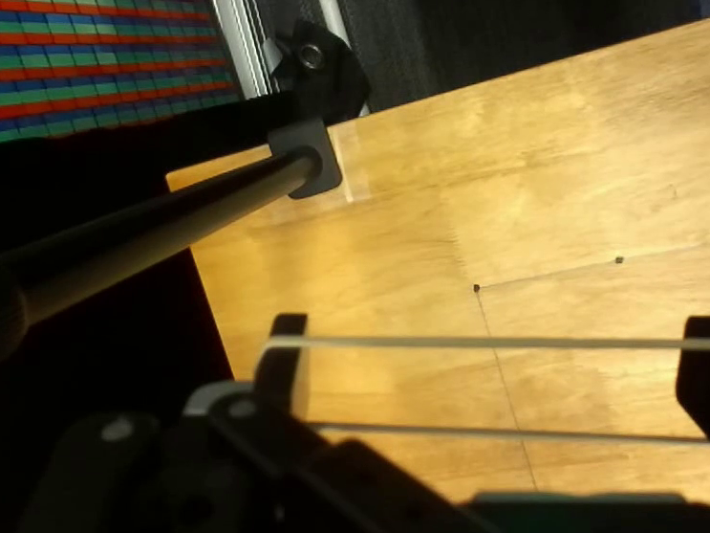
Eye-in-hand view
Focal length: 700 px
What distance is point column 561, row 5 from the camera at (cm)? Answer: 114.3 cm
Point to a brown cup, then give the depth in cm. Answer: I don't see a brown cup.
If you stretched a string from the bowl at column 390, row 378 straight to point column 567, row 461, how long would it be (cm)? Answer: I can't spot any bowl.
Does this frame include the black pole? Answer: Yes
